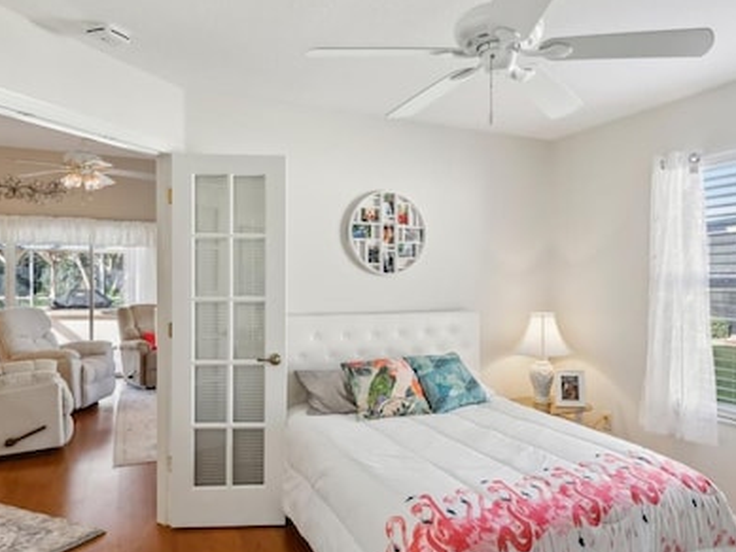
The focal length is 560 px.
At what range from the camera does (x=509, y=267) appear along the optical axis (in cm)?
433

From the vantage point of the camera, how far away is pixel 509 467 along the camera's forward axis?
7.33 feet

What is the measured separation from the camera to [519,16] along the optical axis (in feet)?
5.66

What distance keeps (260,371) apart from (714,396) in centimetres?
268

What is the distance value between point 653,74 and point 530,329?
1939mm

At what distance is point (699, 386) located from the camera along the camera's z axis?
10.3 feet

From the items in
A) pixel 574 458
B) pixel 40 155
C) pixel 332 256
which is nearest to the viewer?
pixel 574 458

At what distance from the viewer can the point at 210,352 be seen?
3340mm

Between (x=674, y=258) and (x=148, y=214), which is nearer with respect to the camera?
(x=674, y=258)

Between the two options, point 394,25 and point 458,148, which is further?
point 458,148

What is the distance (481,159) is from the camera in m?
4.26

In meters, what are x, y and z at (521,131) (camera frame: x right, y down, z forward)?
(1.19, -1.11, 4.23)

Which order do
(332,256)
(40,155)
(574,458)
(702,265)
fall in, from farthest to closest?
(40,155), (332,256), (702,265), (574,458)

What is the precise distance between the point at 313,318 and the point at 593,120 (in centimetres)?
242

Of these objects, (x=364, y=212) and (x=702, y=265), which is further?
(x=364, y=212)

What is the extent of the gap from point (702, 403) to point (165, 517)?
3.22 m

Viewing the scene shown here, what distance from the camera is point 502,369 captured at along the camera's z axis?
14.0ft

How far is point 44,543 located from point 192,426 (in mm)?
914

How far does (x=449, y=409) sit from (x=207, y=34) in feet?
7.64

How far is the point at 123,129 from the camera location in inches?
122

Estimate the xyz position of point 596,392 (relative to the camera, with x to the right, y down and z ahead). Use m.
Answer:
(1.70, 0.86, 3.97)

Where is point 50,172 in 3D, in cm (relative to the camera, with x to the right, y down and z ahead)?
(-348, -113, 651)

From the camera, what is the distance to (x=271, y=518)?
3264 millimetres
